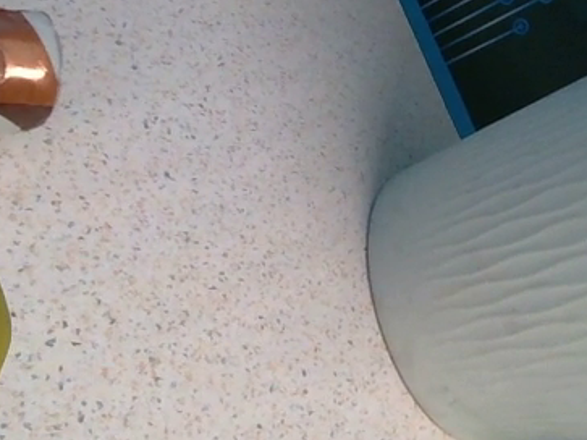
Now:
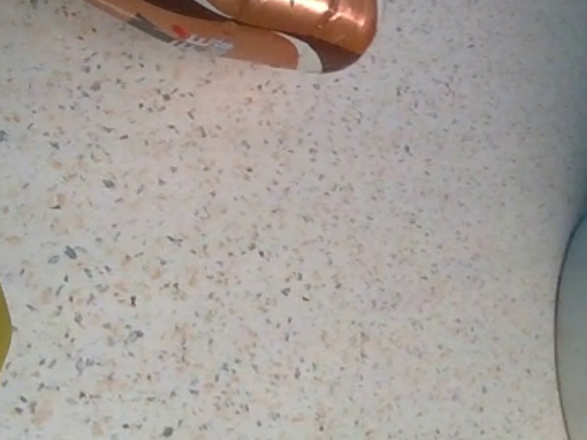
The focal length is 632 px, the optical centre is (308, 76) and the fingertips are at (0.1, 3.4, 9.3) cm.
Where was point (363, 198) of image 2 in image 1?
[124, 232]
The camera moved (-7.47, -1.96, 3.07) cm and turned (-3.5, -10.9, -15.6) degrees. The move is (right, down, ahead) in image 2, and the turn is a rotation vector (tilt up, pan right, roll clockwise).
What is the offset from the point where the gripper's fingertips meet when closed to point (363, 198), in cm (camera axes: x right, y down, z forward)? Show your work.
In image 1: (124, 232)
Lens distortion: small
With the camera's turn undone = (124, 232) rotated by (3.5, 10.9, 15.6) degrees = (221, 150)
Parallax in x = 221 - 363 = -142 px
Pixels from centre = 221 - 308 = -87 px
Depth = (focal length · move right - pixels from centre · move ahead) / parallax = (632 · (-7.47) - (-87) · 3.07) / (-142) = (-4721.04 - (-267.09)) / (-142) = -4453.95 / (-142) = 31.4 cm
Right of the camera = (x - centre x) · depth / focal length = (363 - 308) · 31.4 / 632 = 2.7 cm
Down from the camera = (y - centre y) · depth / focal length = (198 - 76) · 31.4 / 632 = 6.1 cm
From the fingertips = (right, down, depth) - fingertips = (2.7, 6.1, 31.4) - (0.1, 3.4, 9.3) = (2.6, 2.7, 22.1) cm
If I closed now, would that point be between the fingertips? no
